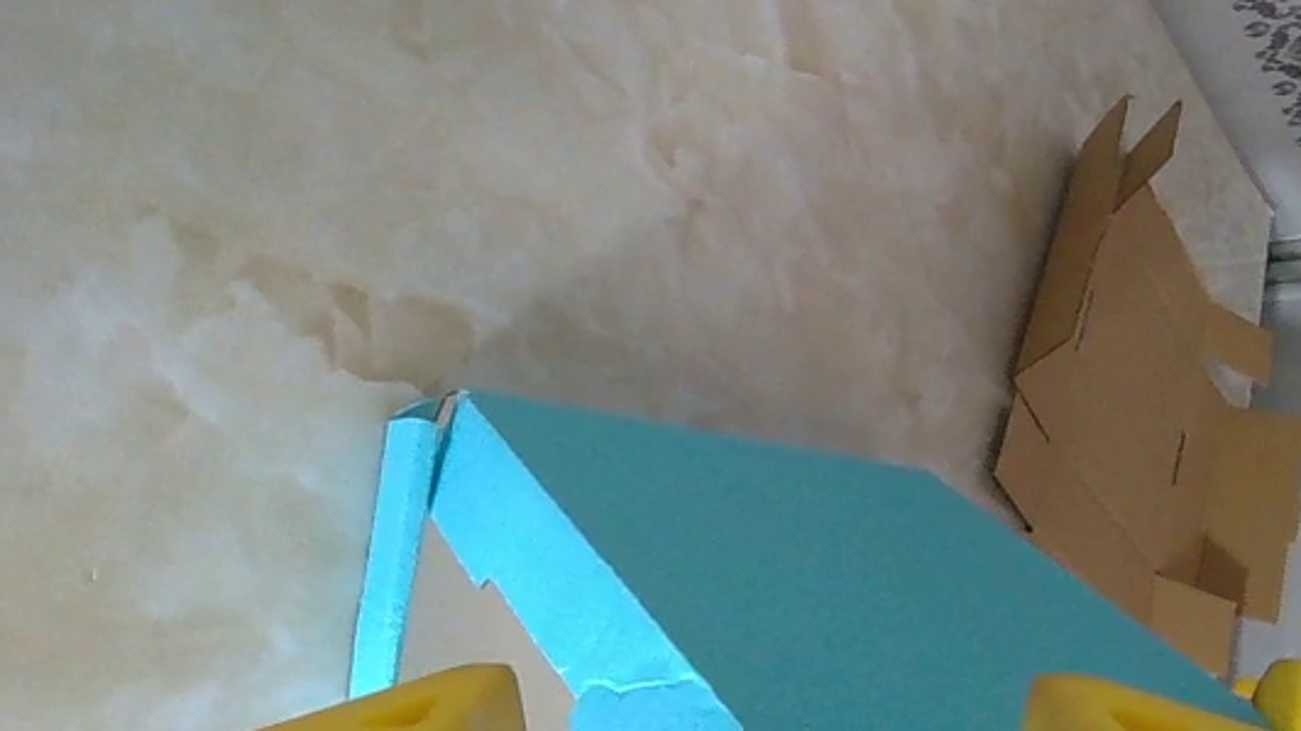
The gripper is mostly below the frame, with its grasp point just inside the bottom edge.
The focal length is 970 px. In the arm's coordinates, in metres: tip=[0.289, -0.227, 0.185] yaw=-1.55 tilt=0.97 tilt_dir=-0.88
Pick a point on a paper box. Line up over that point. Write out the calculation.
Paper box: at (800, 627)
Spot straight below the gripper: (181, 565)
Offset right in the picture ≈ 0.076 m
Offset up in the picture ≈ -0.009 m
Picture right, in the arm's axes = (cos(yaw), sin(yaw)) = (cos(-1.55), sin(-1.55)) = (0.021, -1.000)
Picture up, in the arm's axes = (-sin(yaw), cos(yaw)) = (1.000, 0.021)
Move = offset right × picture right + offset up × picture up = 0.076 × (0.021, -1.000) + (-0.009) × (1.000, 0.021) = (-0.007, -0.076) m
Goal = tip + move = (0.289, -0.227) + (-0.007, -0.076) = (0.282, -0.303) m
Length of the move = √((-0.007)² + (-0.076)²) = 0.076 m
Lined up to begin with (within 0.02 m)? 0.076 ≥ 0.02, so no
